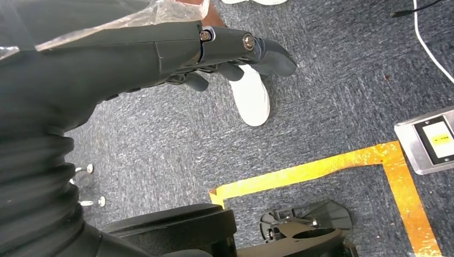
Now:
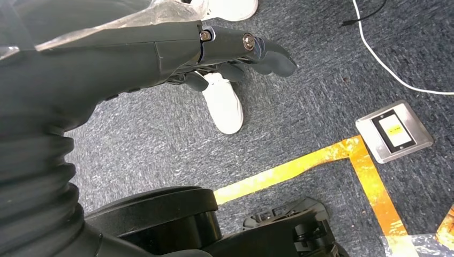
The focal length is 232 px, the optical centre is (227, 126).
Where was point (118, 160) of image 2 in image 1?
[142, 141]
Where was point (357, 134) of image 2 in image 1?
[395, 140]
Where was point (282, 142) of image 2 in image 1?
[309, 140]
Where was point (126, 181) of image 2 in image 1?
[149, 162]
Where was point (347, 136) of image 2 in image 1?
[383, 140]
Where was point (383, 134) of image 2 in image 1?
[425, 142]
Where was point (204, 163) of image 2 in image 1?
[226, 153]
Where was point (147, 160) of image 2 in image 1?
[170, 144]
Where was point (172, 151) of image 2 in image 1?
[195, 137]
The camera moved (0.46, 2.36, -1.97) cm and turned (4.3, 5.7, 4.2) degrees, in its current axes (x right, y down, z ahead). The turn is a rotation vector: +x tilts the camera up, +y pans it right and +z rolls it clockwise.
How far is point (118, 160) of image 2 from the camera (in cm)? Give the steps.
Match in image 1: (142, 141)
Lens distortion: small
With the camera's turn undone = (142, 141) rotated by (-4.3, -5.7, -4.2) degrees = (116, 167)
Disparity in y = 167 - 160 = 7 px, too small to triangulate
Estimated depth ≈ 91.8 cm
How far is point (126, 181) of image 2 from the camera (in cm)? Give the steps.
Match in image 1: (149, 162)
Lens distortion: small
With the camera's turn undone = (149, 162) rotated by (-4.3, -5.7, -4.2) degrees = (125, 189)
Disparity in y = 189 - 181 = 8 px, too small to triangulate
Estimated depth ≈ 87.5 cm
